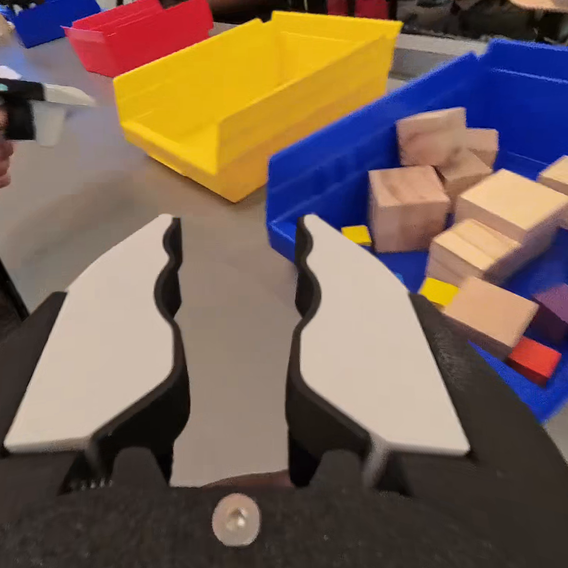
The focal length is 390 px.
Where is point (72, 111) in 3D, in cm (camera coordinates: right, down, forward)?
(-40.1, -32.7, 66.9)

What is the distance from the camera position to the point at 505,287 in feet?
1.028

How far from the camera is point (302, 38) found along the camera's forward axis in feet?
1.776

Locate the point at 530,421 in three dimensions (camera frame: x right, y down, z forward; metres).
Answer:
(0.040, 0.022, 0.073)

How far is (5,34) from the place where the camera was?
84.2 cm

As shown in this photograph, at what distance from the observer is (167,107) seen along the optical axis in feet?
1.615

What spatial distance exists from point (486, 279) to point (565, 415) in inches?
3.47

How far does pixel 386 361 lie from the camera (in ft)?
0.263

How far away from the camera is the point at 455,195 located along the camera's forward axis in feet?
1.165

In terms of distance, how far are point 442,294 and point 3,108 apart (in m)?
0.393

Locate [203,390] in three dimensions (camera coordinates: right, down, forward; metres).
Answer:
(-0.058, 0.072, 0.273)

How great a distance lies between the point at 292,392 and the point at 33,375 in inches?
1.88

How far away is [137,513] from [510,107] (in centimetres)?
47.2

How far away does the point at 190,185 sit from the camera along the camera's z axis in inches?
17.52

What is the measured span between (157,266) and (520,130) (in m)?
0.434

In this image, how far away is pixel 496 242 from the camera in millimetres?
287

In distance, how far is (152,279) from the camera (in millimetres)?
93
